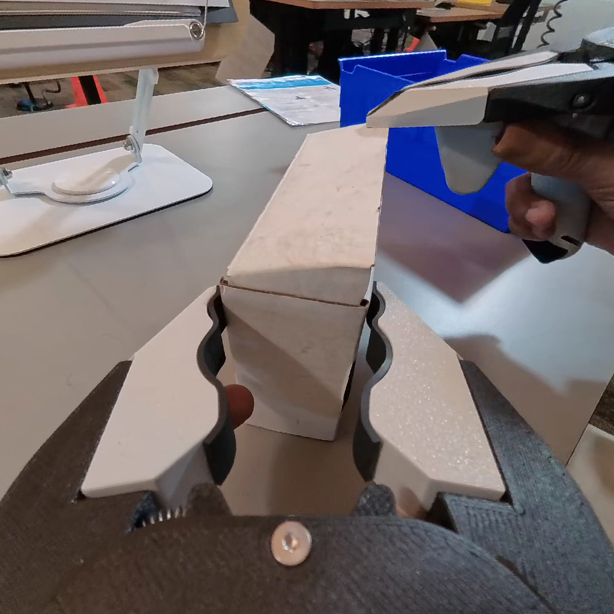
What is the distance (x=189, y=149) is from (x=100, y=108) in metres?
0.225

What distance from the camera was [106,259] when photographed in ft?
0.917

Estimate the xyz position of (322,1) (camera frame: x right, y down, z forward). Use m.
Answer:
(0.084, -1.638, 1.849)

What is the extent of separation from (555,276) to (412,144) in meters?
0.207

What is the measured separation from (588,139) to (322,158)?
0.441ft

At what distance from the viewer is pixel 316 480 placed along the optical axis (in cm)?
16.9

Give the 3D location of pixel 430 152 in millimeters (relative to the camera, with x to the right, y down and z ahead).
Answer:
(137, -171, 382)

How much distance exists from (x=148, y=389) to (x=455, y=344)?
0.217 meters

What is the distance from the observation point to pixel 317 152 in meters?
0.183

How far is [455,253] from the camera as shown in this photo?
323mm

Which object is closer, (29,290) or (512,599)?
(512,599)

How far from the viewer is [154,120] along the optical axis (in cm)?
52.5

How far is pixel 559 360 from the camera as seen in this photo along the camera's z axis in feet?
0.784

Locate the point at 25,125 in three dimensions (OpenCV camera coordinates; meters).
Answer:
(-0.401, -0.257, 0.472)

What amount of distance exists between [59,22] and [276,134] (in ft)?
1.075

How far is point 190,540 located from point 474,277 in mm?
305

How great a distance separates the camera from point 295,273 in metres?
0.110

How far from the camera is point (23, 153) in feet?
1.342

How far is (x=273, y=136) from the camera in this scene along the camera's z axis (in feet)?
1.664
